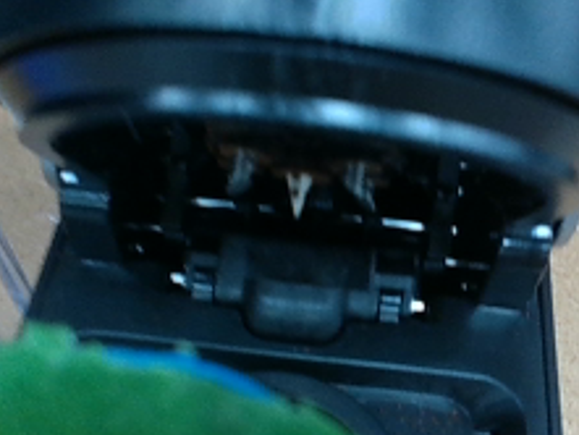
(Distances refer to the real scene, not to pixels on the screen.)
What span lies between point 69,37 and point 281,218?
0.097 m

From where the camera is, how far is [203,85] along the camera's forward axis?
0.313 ft

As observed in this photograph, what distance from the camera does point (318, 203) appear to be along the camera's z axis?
0.188m

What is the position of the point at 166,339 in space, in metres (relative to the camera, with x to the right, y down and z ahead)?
(-0.027, 0.027, 0.179)

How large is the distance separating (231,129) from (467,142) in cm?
4.2

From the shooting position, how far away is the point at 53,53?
4.12 inches

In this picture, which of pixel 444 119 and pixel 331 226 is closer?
pixel 444 119

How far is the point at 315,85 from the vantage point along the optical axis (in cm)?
9.2

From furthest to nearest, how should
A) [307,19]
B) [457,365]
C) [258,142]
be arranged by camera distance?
[457,365] > [258,142] > [307,19]

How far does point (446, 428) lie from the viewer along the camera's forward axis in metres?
0.178

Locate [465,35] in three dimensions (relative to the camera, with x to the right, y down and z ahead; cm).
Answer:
(2.0, -2.1, 9.2)

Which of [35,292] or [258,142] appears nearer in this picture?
[258,142]

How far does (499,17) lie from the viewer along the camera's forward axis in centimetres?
9.4

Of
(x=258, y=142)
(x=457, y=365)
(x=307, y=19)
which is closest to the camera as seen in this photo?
(x=307, y=19)

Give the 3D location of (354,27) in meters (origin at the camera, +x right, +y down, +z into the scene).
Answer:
(0.007, -0.021, 0.090)

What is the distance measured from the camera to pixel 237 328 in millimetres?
180

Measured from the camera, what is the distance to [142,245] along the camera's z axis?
19.6 cm

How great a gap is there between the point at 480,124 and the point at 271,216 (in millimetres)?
100

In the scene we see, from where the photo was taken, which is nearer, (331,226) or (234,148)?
(234,148)

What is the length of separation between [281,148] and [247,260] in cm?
5.7

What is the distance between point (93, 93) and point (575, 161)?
65 millimetres

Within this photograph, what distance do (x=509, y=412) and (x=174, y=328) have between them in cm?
7.6

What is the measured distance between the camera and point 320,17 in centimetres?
9.0
